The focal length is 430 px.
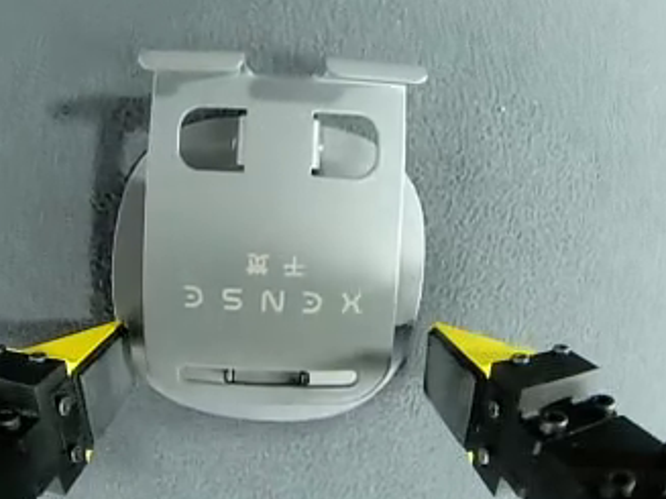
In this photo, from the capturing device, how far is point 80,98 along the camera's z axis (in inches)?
3.86

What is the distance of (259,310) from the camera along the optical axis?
96 millimetres

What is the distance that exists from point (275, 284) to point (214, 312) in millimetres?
15

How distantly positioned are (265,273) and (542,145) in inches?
3.66

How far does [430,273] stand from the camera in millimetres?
121

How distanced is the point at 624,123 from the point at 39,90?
0.19m

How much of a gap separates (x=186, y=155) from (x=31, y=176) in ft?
0.17

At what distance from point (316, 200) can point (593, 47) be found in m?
0.12

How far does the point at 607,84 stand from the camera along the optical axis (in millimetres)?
124

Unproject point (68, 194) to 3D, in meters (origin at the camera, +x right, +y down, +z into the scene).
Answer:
(-0.072, -0.013, 0.101)

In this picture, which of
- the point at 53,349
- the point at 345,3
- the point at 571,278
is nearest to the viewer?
the point at 53,349

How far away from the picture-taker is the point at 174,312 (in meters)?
0.09

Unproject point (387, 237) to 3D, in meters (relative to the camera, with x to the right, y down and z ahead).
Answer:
(0.013, -0.003, 0.098)

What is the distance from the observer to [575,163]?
12.5 centimetres

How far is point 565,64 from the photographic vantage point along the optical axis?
4.72 inches

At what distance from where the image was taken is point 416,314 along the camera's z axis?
0.12 metres

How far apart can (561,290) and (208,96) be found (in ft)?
0.40

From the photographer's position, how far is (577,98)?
12.2 cm

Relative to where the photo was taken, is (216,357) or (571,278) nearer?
(216,357)

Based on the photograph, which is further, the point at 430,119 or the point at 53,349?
the point at 430,119

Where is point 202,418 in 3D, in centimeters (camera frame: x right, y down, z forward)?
(-3.6, 5.1, 11.6)

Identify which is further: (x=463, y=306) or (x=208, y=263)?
(x=463, y=306)

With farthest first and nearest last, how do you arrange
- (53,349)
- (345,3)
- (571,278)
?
1. (571,278)
2. (345,3)
3. (53,349)
